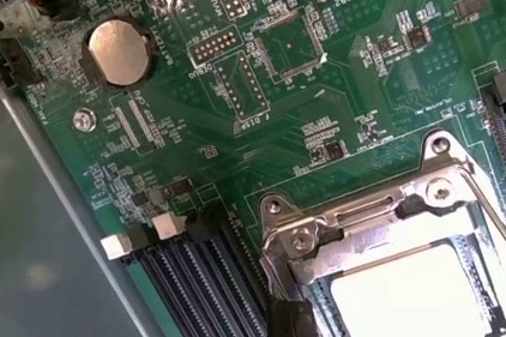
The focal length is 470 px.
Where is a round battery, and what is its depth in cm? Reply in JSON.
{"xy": [118, 53], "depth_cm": 14.6}
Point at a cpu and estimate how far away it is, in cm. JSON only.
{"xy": [410, 299], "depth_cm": 15.5}
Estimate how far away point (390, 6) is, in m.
0.134
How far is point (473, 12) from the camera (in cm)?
13.1
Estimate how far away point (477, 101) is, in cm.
13.9
